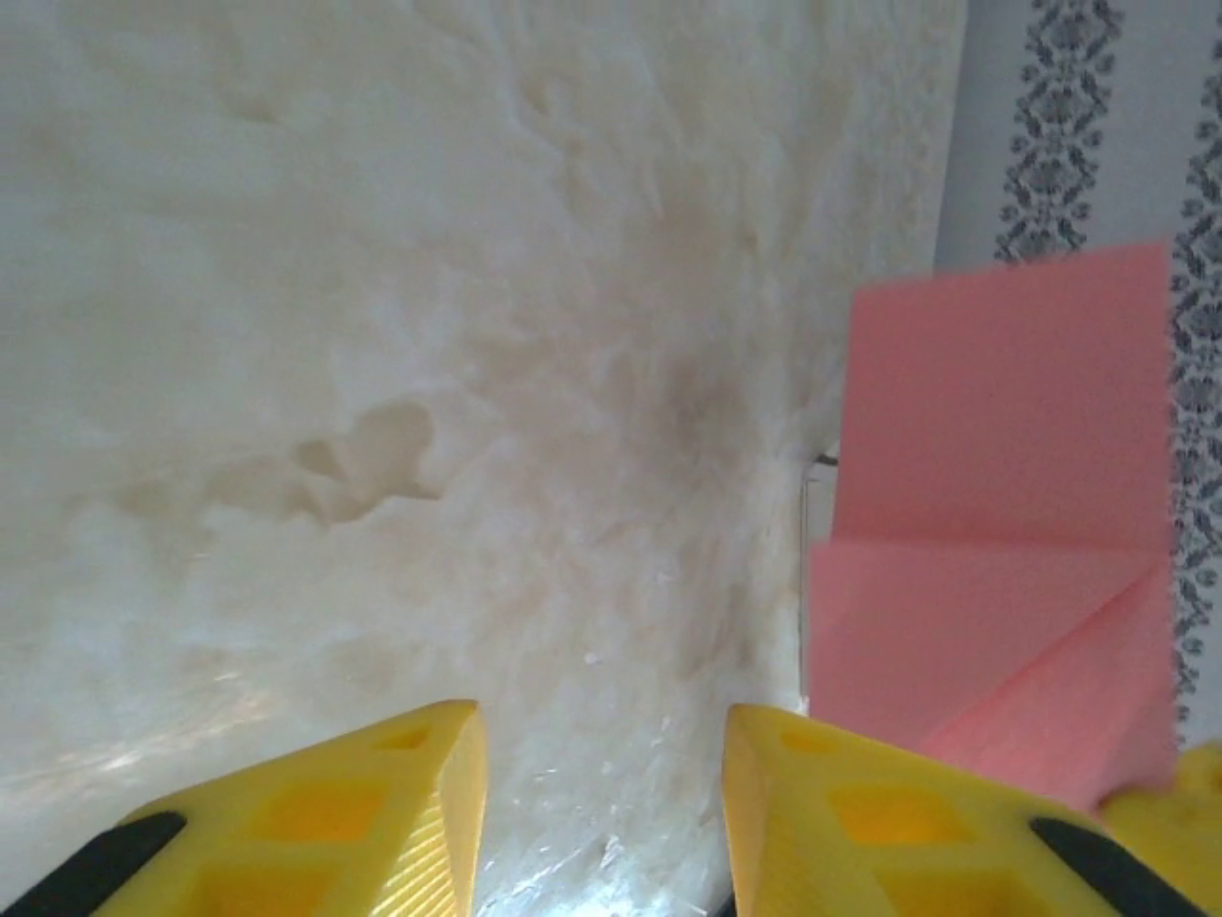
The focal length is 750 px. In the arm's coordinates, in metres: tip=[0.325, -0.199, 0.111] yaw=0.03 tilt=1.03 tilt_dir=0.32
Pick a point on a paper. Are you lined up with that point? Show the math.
Paper: at (990, 577)
Going straight down, the gripper lands at: (182, 583)
Error right in the picture ≈ 0.159 m
Error up in the picture ≈ -0.023 m
Picture right, in the arm's axes = (cos(yaw), sin(yaw)) = (cos(0.03), sin(0.03)) = (1.000, 0.030)
Picture up, in the arm's axes = (-sin(yaw), cos(yaw)) = (-0.030, 1.000)
Move = error right * picture right + error up * picture up = 0.159 * (1.000, 0.030) + (-0.023) * (-0.030, 1.000) = (0.160, -0.018) m
New position = tip + move = (0.325, -0.199) + (0.160, -0.018) = (0.485, -0.217) m
Length of the move = sqrt(0.160^2 + (-0.018)^2) = 0.161 m
Lined up (within 0.02 m)? 0.161 >= 0.02, so no
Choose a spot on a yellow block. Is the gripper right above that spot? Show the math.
Yellow block: at (1173, 830)
Going straight down, the gripper lands at: (182, 583)
Error right in the picture ≈ 0.147 m
Error up in the picture ≈ -0.076 m
Picture right, in the arm's axes = (cos(yaw), sin(yaw)) = (cos(0.03), sin(0.03)) = (1.000, 0.030)
Picture up, in the arm's axes = (-sin(yaw), cos(yaw)) = (-0.030, 1.000)
Move = error right * picture right + error up * picture up = 0.147 * (1.000, 0.030) + (-0.076) * (-0.030, 1.000) = (0.149, -0.072) m
New position = tip + move = (0.325, -0.199) + (0.149, -0.072) = (0.474, -0.271) m
Length of the move = sqrt(0.149^2 + (-0.072)^2) = 0.165 m
Lined up (within 0.02 m)? 0.165 >= 0.02, so no
